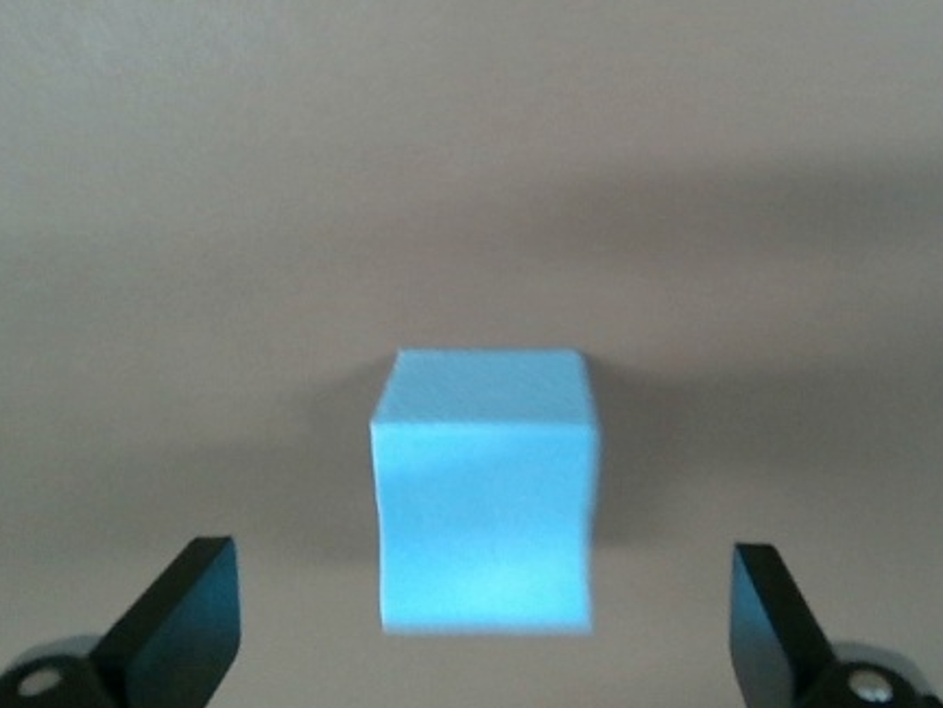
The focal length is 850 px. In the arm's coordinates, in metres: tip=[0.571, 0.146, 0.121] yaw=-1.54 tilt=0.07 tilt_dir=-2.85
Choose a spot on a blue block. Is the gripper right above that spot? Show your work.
Blue block: at (485, 488)
Spot straight below the gripper: (500, 448)
Offset right in the image ≈ -0.004 m
Offset up in the image ≈ -0.012 m
Image right, in the arm's axes = (cos(yaw), sin(yaw)) = (cos(-1.54), sin(-1.54)) = (0.031, -1.000)
Image up, in the arm's axes = (-sin(yaw), cos(yaw)) = (1.000, 0.031)
Move = offset right × image right + offset up × image up = -0.004 × (0.031, -1.000) + (-0.012) × (1.000, 0.031) = (-0.012, 0.004) m
Goal = tip + move = (0.571, 0.146) + (-0.012, 0.004) = (0.559, 0.150) m
Distance to move = √((-0.012)² + 0.004²) = 0.013 m
Lined up (within 0.02 m)? 0.013 < 0.02, so yes
